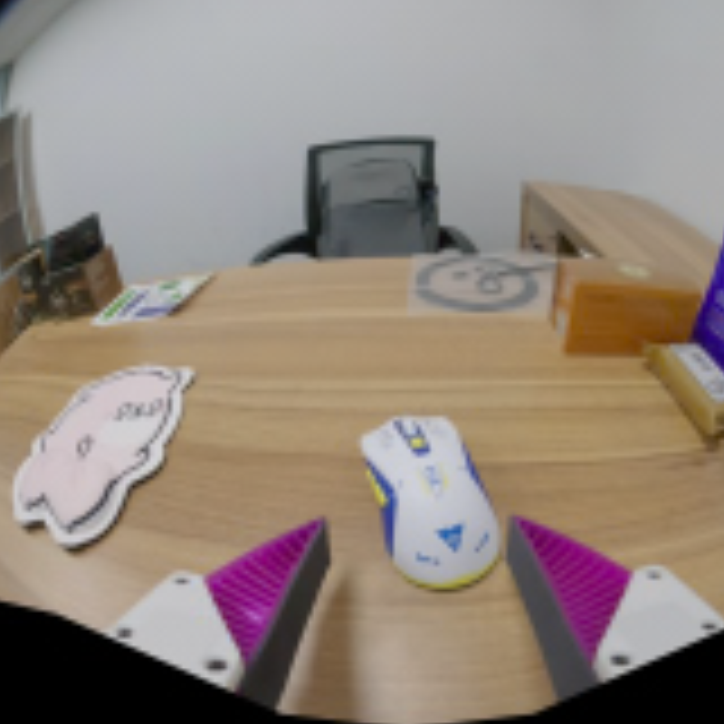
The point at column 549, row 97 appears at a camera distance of 1.164m.
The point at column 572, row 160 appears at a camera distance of 1.292m.
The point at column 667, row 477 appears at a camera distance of 0.206m.
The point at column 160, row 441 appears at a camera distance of 0.298m.
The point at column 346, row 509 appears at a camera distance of 0.235m.
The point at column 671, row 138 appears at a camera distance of 0.781m.
